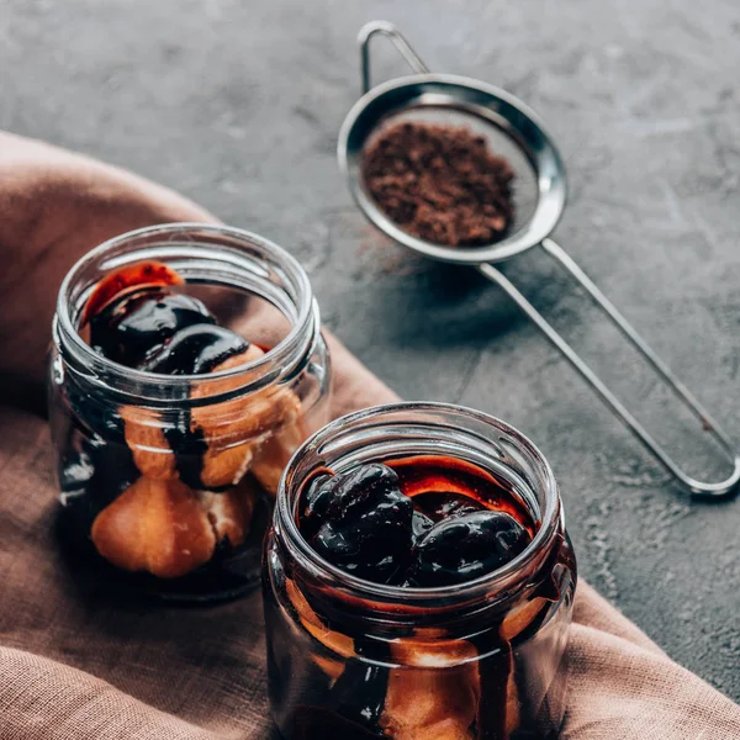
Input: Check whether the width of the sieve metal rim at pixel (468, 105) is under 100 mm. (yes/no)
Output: yes
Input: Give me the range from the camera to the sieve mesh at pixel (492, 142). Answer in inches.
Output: ~24.3 in
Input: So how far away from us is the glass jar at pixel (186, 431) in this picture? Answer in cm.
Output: ~40.4 cm
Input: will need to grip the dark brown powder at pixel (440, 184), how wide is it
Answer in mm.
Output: ~56 mm
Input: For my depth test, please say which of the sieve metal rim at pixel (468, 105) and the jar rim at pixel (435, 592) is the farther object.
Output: the sieve metal rim
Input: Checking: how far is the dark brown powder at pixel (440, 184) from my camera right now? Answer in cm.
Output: ~58.9 cm
